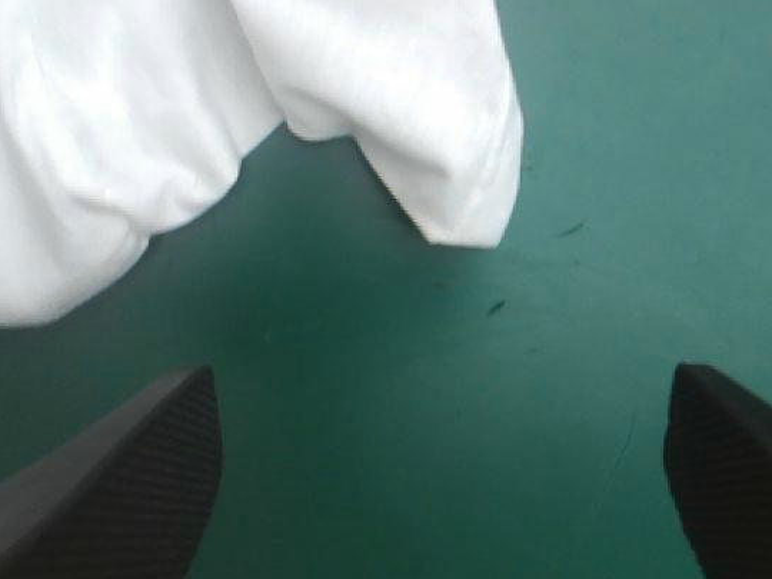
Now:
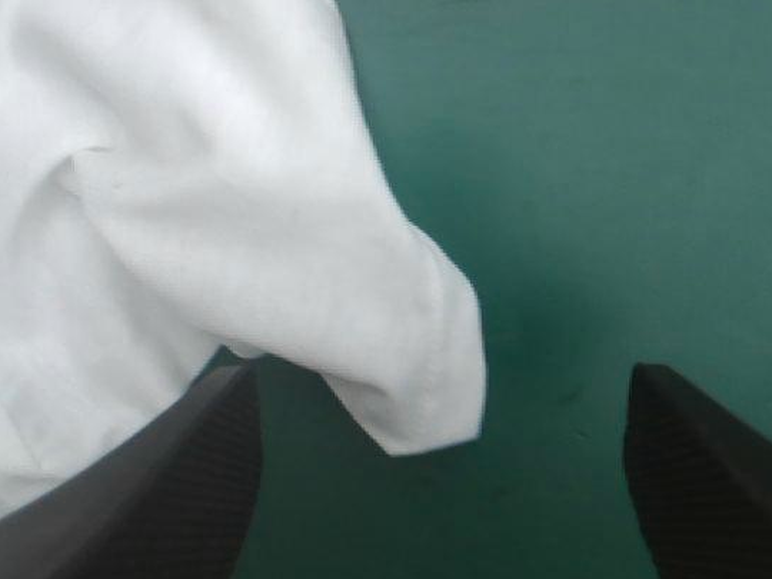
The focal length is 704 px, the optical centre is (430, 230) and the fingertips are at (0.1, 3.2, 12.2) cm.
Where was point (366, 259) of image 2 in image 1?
[458, 48]
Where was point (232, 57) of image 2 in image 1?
out of view
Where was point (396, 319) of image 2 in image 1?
[471, 111]
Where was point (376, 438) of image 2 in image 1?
[422, 222]
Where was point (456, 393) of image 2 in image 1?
[496, 195]
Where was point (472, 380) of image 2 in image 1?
[509, 187]
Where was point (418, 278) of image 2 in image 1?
[495, 78]
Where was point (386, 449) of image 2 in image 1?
[427, 235]
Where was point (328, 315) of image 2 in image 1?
[414, 92]
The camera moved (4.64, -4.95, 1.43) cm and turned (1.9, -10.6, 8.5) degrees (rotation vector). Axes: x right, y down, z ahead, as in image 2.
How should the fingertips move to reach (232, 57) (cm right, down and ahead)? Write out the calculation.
Same point in image 1: out of view, so can't triangulate
Depth ≈ 17.4 cm
Right of the camera = (x − centre x) × depth / focal length = (232 − 430) × 17.4 / 704 = -4.9 cm
Down from the camera = (y − centre y) × depth / focal length = (57 − 230) × 17.4 / 704 = -4.3 cm
From the fingertips = (right, down, depth) − fingertips = (-4.9, -4.3, 17.4) − (0.1, 3.2, 12.2) = (-5.0, -7.5, 5.2) cm
Between the fingers? no
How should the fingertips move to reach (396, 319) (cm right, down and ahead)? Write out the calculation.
Same point in image 1: (471, 111)
Lens distortion: small
Without the rotation = (471, 111) rotated by (-1.9, 10.6, -8.5) degrees = (587, 117)
Shift in y = 117 − 319 = -202 px
Pixels from centre = 117 − 230 = -113 px
Depth = (focal length × move down − pixels from centre × move ahead) / shift = (704 × (-4.95) − (-113) × 1.43) / (-202) = (-3484.8 − (-161.59)) / (-202) = -3323.21 / (-202) = 16.5 cm
Right of the camera = (x − centre x) × depth / focal length = (396 − 430) × 16.5 / 704 = -0.8 cm
Down from the camera = (y − centre y) × depth / focal length = (319 − 230) × 16.5 / 704 = 2.1 cm
From the fingertips = (right, down, depth) − fingertips = (-0.8, 2.1, 16.5) − (0.1, 3.2, 12.2) = (-0.9, -1.1, 4.3) cm
Between the fingers? no
